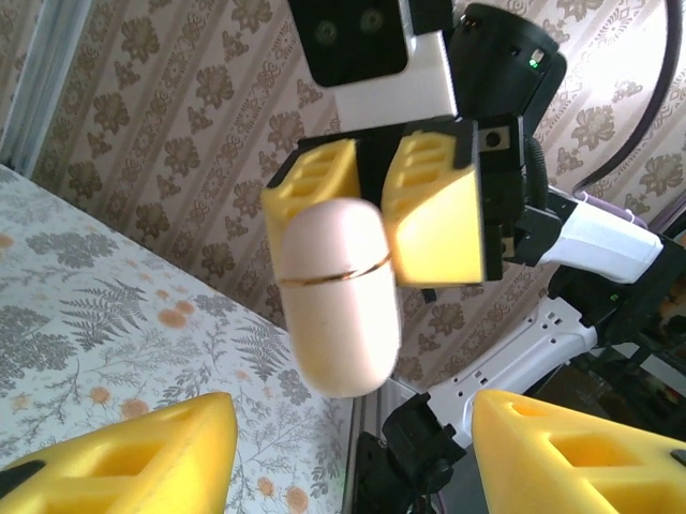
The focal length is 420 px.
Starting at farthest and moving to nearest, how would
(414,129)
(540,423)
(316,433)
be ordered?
(316,433)
(414,129)
(540,423)

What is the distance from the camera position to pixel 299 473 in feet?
1.619

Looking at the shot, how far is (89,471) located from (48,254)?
63.4 centimetres

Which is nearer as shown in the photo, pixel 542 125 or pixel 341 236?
pixel 341 236

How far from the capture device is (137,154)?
0.741 meters

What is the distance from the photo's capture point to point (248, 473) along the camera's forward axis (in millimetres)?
455

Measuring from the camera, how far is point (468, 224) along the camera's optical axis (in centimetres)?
11.2

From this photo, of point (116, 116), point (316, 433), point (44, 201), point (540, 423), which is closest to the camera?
point (540, 423)

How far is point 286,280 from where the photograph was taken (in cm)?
8.6

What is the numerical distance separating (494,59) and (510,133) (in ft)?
0.231

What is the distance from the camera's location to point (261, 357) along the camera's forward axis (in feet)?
2.109

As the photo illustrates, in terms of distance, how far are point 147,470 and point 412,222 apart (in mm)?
74

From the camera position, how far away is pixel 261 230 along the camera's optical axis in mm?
761

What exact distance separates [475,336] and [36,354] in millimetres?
674

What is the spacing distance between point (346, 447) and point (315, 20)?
54.9 cm

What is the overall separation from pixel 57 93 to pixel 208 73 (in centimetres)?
27.3

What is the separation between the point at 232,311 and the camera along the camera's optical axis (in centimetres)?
70.6

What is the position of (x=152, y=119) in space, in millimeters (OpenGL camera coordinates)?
(-337, 240, -720)

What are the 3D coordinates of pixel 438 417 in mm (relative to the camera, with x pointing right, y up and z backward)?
(101, -176, -458)

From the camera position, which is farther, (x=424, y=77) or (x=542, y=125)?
(x=542, y=125)

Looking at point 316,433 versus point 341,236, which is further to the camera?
point 316,433

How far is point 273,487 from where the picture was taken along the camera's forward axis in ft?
1.503

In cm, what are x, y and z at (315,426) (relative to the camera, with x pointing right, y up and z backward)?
(-4.3, -23.5, -57.9)
